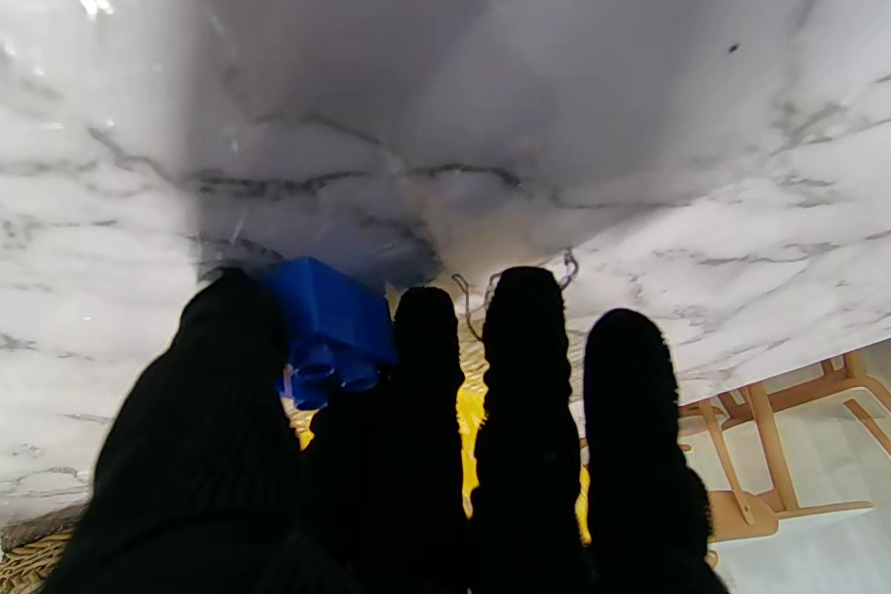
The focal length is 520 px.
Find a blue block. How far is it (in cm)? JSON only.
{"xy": [338, 314], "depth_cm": 11.0}
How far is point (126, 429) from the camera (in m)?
0.068
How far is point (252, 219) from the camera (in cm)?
10.0
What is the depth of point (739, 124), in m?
0.103
